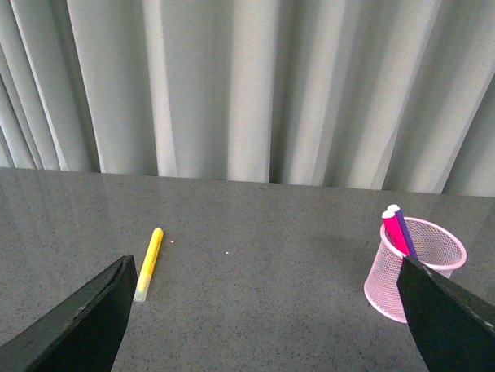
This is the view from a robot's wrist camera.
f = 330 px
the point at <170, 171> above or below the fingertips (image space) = above
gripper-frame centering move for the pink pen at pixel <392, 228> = right 17.8 centimetres, then down 14.9 centimetres
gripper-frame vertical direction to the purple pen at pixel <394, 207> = down
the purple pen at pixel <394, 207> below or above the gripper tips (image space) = above
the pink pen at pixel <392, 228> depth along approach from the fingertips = 23.6 centimetres
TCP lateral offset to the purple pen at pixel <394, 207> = right 17.7 centimetres
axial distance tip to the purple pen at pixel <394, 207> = 24.3 centimetres
